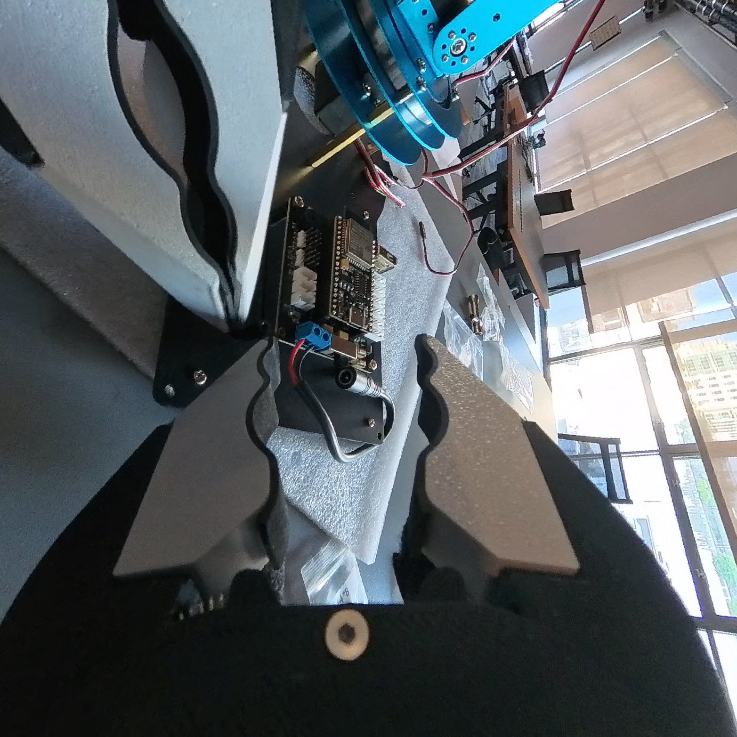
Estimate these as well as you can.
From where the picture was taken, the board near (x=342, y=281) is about 0.162 meters away.
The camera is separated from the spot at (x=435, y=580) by 0.060 meters.
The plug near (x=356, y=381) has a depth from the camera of 0.174 meters.
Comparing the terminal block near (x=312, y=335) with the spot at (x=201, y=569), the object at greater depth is the terminal block near (x=312, y=335).
